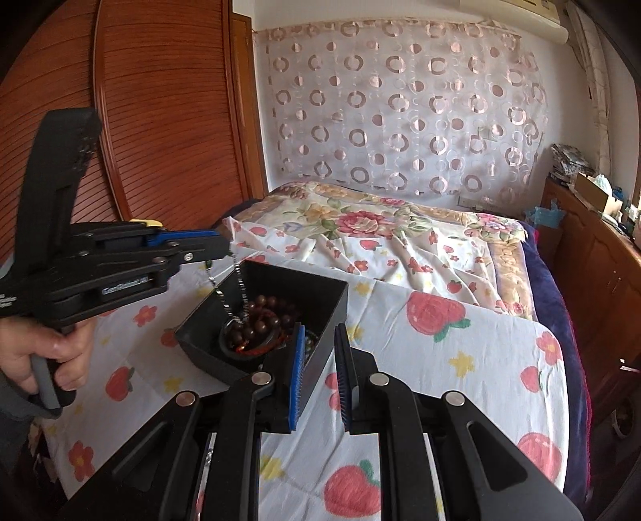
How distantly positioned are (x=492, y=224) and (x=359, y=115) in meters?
1.298

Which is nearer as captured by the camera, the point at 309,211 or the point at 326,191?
the point at 309,211

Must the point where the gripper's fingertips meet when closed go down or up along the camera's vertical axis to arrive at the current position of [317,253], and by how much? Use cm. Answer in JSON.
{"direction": "up", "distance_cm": 9.5}

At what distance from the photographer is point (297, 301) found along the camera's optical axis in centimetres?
27.1

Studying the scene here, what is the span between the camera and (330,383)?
8.45 inches

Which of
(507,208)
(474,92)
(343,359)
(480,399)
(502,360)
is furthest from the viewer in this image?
(507,208)

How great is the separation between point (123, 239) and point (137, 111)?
87.8 centimetres

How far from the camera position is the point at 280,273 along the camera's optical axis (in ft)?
0.877

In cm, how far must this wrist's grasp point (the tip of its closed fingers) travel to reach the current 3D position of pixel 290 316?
13.0

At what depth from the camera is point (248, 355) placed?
0.222 m

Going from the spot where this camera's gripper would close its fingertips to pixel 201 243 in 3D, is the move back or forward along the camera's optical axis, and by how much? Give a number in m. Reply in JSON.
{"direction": "forward", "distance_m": 0.029}

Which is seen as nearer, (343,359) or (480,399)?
(343,359)

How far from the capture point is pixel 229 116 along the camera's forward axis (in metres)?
1.016

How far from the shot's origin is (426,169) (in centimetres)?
168.4

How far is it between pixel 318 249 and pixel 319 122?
1.451 m

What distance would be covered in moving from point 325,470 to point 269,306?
7.19 inches

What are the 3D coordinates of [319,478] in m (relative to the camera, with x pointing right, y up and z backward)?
(0.000, -0.162, -0.142)

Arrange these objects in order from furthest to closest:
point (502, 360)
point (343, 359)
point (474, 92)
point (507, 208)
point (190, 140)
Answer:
point (507, 208) > point (474, 92) > point (190, 140) > point (502, 360) > point (343, 359)

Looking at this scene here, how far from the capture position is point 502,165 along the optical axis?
1.353 meters

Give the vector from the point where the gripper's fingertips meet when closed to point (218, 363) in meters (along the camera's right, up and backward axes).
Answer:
(-0.082, -0.038, -0.047)

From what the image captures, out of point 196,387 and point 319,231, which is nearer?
point 196,387

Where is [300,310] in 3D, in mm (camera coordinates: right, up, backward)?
(-21, -45, -273)

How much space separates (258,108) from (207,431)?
2.430 m

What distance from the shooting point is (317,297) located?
0.256 m

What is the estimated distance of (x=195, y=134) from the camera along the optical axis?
0.877 meters

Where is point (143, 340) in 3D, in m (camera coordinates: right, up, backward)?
(-0.233, -0.092, -0.257)

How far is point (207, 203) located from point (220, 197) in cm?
9.4
